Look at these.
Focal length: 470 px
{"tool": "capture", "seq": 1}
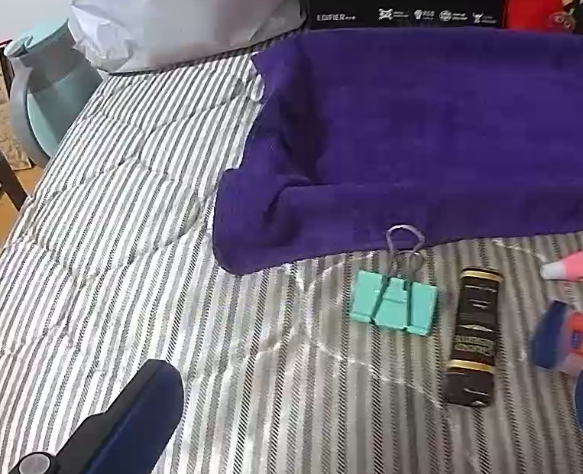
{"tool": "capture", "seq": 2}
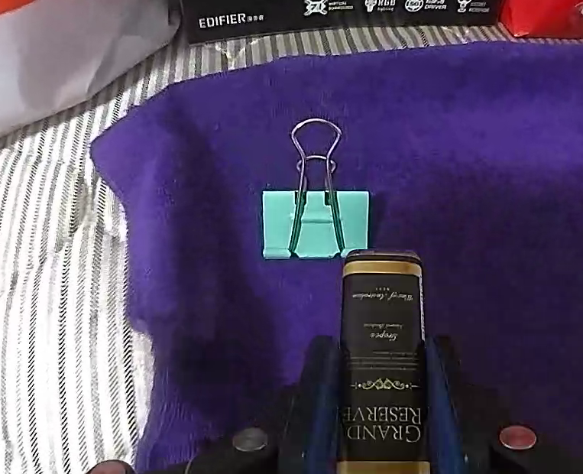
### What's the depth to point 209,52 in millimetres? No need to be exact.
271

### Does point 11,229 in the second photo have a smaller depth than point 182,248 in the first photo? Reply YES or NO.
YES.

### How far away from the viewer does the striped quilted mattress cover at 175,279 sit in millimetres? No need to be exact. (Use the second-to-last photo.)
280

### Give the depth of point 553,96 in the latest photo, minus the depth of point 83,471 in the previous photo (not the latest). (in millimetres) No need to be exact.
152

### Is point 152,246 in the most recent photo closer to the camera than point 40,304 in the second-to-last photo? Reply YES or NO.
YES.

